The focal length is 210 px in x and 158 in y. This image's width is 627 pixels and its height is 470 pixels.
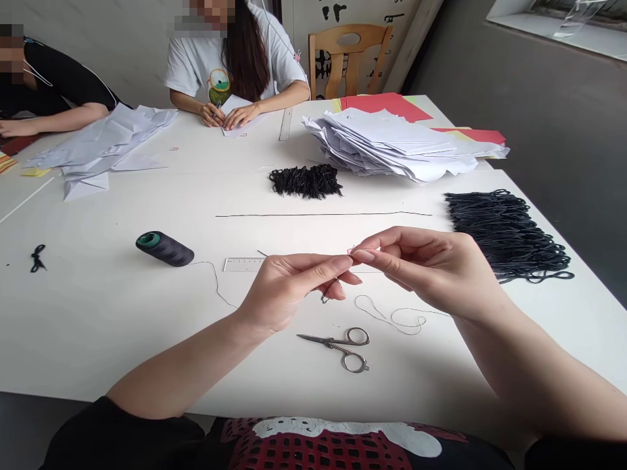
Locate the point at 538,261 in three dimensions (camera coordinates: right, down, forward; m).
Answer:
(0.371, 0.059, 0.409)

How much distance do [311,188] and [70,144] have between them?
2.971 ft

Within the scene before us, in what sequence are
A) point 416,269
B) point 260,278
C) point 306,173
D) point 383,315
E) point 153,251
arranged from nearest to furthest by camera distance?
point 416,269
point 260,278
point 153,251
point 383,315
point 306,173

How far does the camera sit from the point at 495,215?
45.6 centimetres

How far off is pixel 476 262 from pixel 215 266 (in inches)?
14.48

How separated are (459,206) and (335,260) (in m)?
0.415

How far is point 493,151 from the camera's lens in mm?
588

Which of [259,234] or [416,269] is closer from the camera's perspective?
[416,269]

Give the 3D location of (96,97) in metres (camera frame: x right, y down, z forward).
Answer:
(-0.970, -0.818, 0.788)

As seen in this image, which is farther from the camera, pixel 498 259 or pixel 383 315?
pixel 498 259

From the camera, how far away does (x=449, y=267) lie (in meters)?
0.165

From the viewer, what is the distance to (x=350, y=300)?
0.349m

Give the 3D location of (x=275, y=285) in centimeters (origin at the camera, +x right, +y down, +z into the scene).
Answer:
(-3.3, 5.6, 17.1)

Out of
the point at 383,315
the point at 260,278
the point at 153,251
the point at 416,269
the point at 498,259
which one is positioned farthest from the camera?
the point at 498,259

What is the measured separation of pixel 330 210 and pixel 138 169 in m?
0.609

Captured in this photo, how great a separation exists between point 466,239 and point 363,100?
957 mm

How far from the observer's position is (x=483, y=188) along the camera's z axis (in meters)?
0.530

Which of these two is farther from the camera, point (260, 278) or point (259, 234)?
point (259, 234)

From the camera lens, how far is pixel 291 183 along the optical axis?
19.47 inches

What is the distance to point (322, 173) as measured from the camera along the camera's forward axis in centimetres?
49.1

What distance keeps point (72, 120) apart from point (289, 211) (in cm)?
97.4

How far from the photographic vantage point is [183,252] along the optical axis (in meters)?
0.342

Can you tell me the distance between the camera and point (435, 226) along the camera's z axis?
0.454 m
